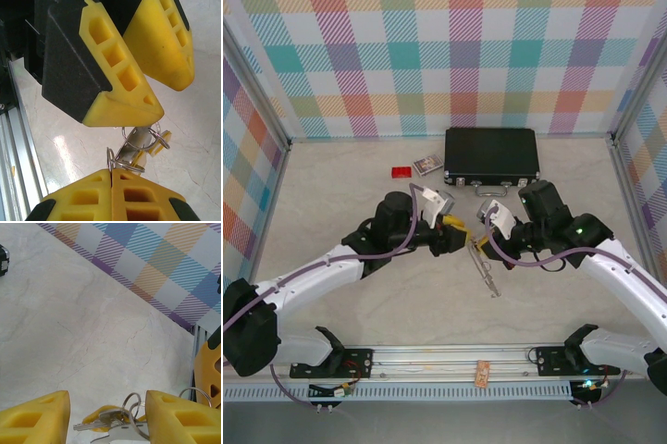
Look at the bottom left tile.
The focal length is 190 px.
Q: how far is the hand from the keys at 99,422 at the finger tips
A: 0.04 m
